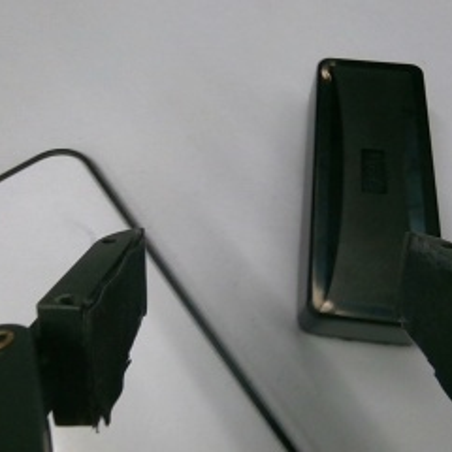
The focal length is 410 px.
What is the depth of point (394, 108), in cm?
17.8
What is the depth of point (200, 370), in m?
0.156
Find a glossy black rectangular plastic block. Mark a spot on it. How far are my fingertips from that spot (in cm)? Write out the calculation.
Where the fingertips would meet: pixel (263, 249), depth ≈ 11.2 cm
Glossy black rectangular plastic block: pixel (373, 194), depth ≈ 16.0 cm
Ahead = object depth − fingertip depth = 16.0 − 11.2 = 4.8 cm
Right of the fingertips ≈ 4.7 cm
Down from the fingertips ≈ -1.9 cm
Distance = √(ahead² + right² + down²) = √(4.8² + 4.7² + (-1.9)²) = 7.0 cm
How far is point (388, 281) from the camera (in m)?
0.146
